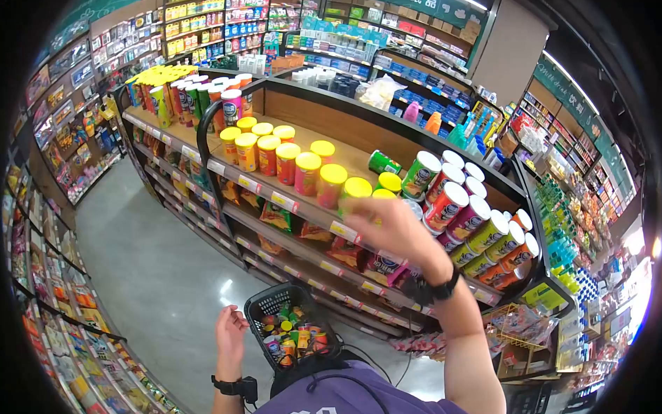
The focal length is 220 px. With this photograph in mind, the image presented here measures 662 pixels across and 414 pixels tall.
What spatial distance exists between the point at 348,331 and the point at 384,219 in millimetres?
1509

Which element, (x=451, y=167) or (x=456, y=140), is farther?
(x=456, y=140)

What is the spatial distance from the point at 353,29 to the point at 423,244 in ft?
11.72

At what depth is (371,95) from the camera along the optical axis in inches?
30.87

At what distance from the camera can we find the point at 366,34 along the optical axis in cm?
248.4

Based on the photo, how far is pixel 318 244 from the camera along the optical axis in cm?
83.6

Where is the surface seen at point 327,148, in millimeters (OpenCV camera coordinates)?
(-12, -176, 629)

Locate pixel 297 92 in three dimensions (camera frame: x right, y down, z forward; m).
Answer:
(-0.147, -0.494, 0.834)

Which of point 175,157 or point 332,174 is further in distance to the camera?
point 175,157

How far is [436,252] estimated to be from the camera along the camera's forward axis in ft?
0.95

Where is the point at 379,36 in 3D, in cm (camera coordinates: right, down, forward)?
(73.9, -262.0, 248.7)

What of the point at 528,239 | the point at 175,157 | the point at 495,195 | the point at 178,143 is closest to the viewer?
the point at 528,239

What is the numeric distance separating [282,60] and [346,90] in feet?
1.37

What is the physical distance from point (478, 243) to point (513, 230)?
0.11 metres

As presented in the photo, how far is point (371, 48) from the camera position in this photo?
85.14 inches

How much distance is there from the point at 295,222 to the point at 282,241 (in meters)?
0.11

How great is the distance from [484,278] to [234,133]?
94.3 centimetres

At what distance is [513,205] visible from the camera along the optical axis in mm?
653

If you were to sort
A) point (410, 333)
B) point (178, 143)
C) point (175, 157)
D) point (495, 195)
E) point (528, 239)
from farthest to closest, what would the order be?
1. point (410, 333)
2. point (175, 157)
3. point (178, 143)
4. point (495, 195)
5. point (528, 239)

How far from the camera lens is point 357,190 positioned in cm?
53.9

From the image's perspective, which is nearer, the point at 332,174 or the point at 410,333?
the point at 332,174

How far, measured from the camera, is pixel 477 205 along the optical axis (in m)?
0.43

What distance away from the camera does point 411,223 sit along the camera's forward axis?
0.958 ft
